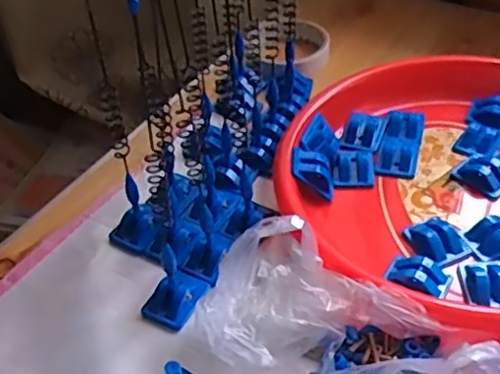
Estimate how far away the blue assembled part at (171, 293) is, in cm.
44.9
